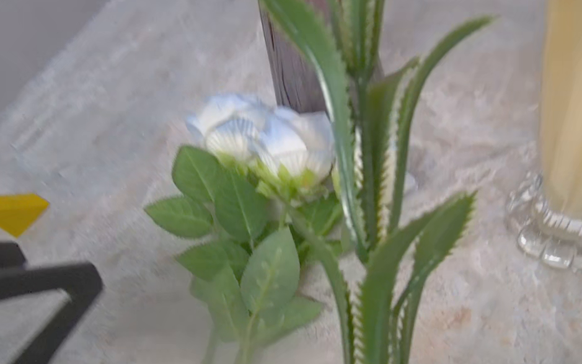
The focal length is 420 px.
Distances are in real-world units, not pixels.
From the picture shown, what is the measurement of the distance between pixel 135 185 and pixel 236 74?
0.161 meters

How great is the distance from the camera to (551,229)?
0.291 m

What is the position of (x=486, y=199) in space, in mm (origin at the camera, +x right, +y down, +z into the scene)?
(166, 12, 332)

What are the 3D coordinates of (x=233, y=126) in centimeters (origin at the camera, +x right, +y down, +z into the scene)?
(-4.2, -3.8, 36.5)

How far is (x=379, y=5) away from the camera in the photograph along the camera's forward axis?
9.8cm

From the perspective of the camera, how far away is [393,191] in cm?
10.4

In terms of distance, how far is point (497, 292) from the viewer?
0.286 meters

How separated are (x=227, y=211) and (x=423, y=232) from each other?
290mm

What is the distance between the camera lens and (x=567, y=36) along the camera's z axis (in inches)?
6.81

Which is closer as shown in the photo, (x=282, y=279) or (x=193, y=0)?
(x=282, y=279)

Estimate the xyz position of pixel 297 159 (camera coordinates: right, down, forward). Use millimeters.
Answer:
(7, -15, 344)

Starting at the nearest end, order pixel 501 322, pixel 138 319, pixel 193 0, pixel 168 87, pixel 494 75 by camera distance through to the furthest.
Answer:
pixel 501 322 → pixel 138 319 → pixel 494 75 → pixel 168 87 → pixel 193 0

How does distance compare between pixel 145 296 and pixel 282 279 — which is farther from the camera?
pixel 145 296

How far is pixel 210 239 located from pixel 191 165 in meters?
0.062

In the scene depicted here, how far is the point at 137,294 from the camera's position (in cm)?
38.6

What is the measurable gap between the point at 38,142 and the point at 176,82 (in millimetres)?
162

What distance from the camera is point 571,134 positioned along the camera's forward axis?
20.3 centimetres

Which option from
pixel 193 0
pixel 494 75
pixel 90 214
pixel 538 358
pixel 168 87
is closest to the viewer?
pixel 538 358

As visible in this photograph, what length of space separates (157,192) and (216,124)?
0.367 ft

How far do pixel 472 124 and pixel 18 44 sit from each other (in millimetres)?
620

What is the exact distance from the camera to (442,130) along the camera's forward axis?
0.391 metres

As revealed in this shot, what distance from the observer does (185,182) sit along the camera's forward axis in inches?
15.71

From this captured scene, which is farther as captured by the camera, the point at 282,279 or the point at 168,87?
the point at 168,87
